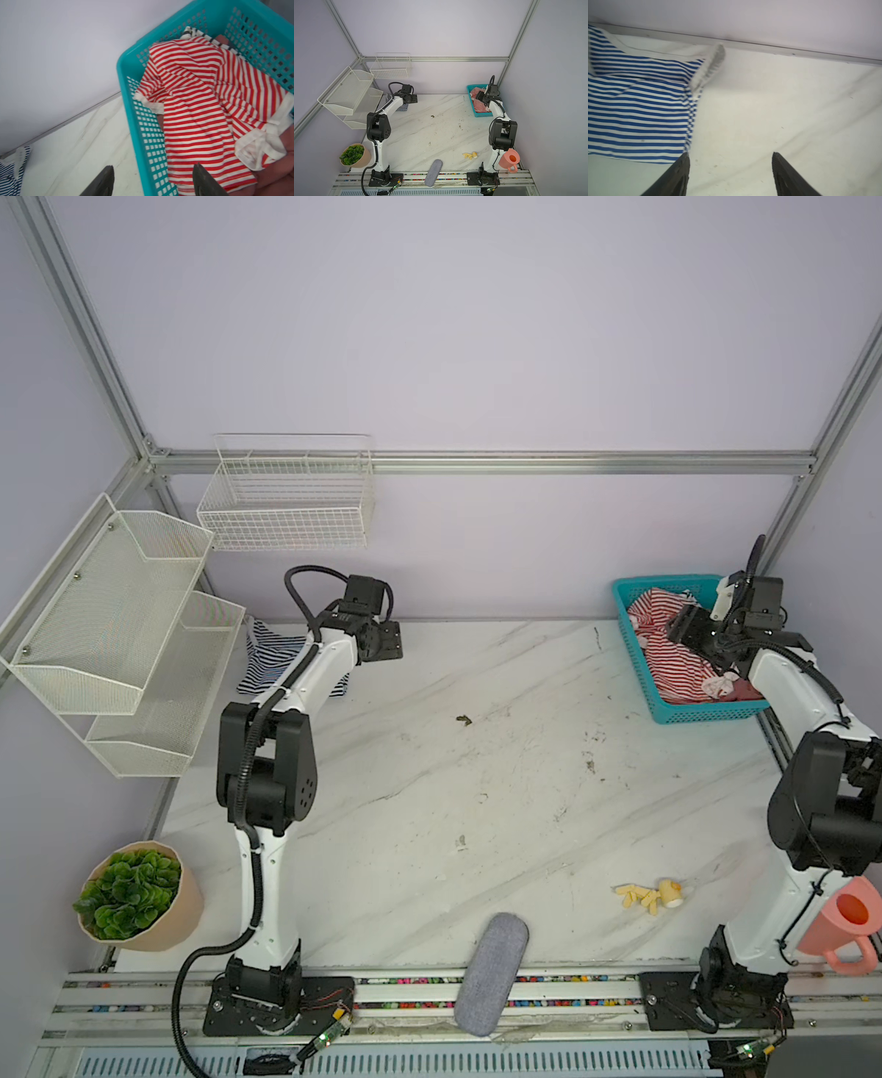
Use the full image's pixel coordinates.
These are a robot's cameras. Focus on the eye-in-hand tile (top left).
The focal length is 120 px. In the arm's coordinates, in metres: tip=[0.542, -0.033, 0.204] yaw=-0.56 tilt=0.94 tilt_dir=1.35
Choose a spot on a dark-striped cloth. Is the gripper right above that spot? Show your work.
Dark-striped cloth: pixel (195, 33)
Going straight down, the gripper lands at: (182, 165)
Offset right in the image ≈ 0.051 m
Offset up in the image ≈ 0.216 m
Image right, in the arm's axes = (cos(yaw), sin(yaw)) = (cos(-0.56), sin(-0.56)) = (0.847, -0.531)
Image up, in the arm's axes = (-sin(yaw), cos(yaw)) = (0.531, 0.847)
Move = offset right × image right + offset up × image up = 0.051 × (0.847, -0.531) + 0.216 × (0.531, 0.847) = (0.158, 0.156) m
Goal = tip + move = (0.542, -0.033) + (0.158, 0.156) = (0.700, 0.123) m
Length of the move = √(0.158² + 0.156²) = 0.222 m
Lined up (within 0.02 m)? 0.222 ≥ 0.02, so no
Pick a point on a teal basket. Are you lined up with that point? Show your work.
Teal basket: pixel (129, 92)
Going straight down, the gripper lands at: (182, 165)
Offset right in the image ≈ -0.085 m
Offset up in the image ≈ 0.123 m
Image right, in the arm's axes = (cos(yaw), sin(yaw)) = (cos(-0.56), sin(-0.56)) = (0.847, -0.531)
Image up, in the arm's axes = (-sin(yaw), cos(yaw)) = (0.531, 0.847)
Move = offset right × image right + offset up × image up = -0.085 × (0.847, -0.531) + 0.123 × (0.531, 0.847) = (-0.007, 0.149) m
Goal = tip + move = (0.542, -0.033) + (-0.007, 0.149) = (0.535, 0.116) m
Length of the move = √((-0.007)² + 0.149²) = 0.149 m
Lined up (within 0.02 m)? 0.149 ≥ 0.02, so no
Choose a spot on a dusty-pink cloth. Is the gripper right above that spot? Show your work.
Dusty-pink cloth: pixel (287, 165)
Going straight down, the gripper lands at: (182, 165)
Offset right in the image ≈ 0.135 m
Offset up in the image ≈ 0.003 m
Image right, in the arm's axes = (cos(yaw), sin(yaw)) = (cos(-0.56), sin(-0.56)) = (0.847, -0.531)
Image up, in the arm's axes = (-sin(yaw), cos(yaw)) = (0.531, 0.847)
Move = offset right × image right + offset up × image up = 0.135 × (0.847, -0.531) + 0.003 × (0.531, 0.847) = (0.116, -0.069) m
Goal = tip + move = (0.542, -0.033) + (0.116, -0.069) = (0.658, -0.102) m
Length of the move = √(0.116² + (-0.069)²) = 0.135 m
Lined up (within 0.02 m)? 0.135 ≥ 0.02, so no
